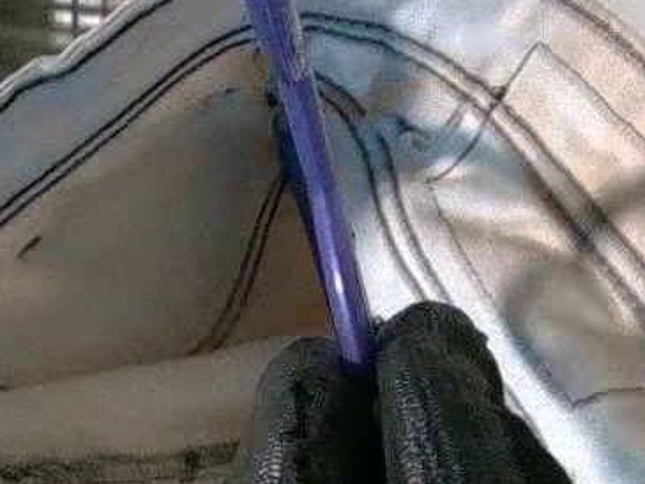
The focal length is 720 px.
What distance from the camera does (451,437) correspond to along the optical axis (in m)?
0.063

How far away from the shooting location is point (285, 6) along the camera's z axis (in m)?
0.084

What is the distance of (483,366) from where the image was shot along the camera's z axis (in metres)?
0.079

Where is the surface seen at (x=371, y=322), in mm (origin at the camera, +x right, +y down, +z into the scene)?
(6, 10, 91)

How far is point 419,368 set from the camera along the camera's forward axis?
0.073 m

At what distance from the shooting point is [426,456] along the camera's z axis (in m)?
0.063

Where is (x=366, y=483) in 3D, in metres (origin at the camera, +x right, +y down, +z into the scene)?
(0.004, 0.024, 0.069)

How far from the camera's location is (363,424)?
76 millimetres

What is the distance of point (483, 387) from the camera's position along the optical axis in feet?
0.235

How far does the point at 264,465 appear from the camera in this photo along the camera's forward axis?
0.218 ft

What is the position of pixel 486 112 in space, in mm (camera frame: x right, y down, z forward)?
(34, -26, 148)

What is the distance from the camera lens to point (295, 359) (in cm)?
8.7
